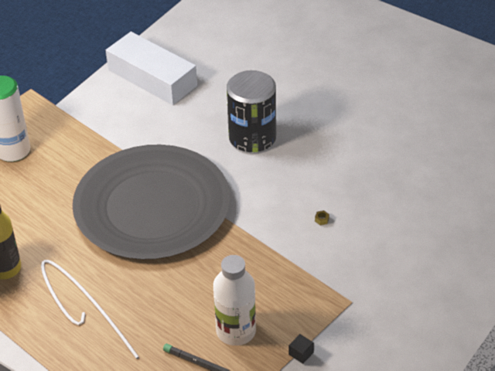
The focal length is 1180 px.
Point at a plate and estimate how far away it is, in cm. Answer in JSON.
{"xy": [151, 201], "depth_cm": 173.6}
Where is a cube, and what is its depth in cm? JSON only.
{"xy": [301, 348], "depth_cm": 152.0}
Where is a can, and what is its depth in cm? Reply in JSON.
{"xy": [251, 110], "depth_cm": 174.3}
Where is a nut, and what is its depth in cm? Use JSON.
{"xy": [322, 215], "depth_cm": 171.2}
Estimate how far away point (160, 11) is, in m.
3.11
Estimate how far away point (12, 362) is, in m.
1.54
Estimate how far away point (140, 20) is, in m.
3.09
